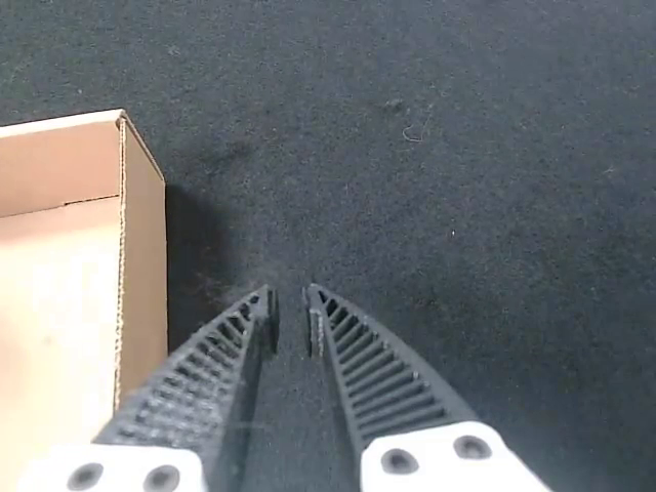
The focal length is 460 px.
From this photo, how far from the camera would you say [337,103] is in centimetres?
25.8

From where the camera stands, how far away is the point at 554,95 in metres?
0.248

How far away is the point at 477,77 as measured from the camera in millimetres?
258

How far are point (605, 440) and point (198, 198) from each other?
20.2 centimetres

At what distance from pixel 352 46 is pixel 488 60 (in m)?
0.078

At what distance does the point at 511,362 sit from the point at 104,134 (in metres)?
0.193

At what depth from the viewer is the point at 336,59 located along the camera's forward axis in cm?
27.3

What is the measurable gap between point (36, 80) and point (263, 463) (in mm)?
261

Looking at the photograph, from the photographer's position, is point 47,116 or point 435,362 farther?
point 47,116

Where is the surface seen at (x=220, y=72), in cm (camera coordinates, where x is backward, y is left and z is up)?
(-27.5, 6.0, 9.9)

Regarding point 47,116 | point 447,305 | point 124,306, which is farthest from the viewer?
point 47,116

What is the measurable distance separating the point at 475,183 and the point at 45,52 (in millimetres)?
275

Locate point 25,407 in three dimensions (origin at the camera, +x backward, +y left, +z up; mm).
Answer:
(-191, 122, -69)

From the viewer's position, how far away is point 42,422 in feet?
0.616

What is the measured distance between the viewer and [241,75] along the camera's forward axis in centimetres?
27.3

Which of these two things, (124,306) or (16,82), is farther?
(16,82)

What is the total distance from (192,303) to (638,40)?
0.925 feet

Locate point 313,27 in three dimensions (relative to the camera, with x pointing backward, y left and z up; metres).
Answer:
(-0.287, 0.006, 0.131)

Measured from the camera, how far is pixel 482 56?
26.5cm

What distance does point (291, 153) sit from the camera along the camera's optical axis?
24.4 centimetres

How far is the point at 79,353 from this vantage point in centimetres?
20.0

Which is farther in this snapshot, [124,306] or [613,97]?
[613,97]

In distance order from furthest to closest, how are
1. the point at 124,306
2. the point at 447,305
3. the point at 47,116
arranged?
the point at 47,116 → the point at 447,305 → the point at 124,306
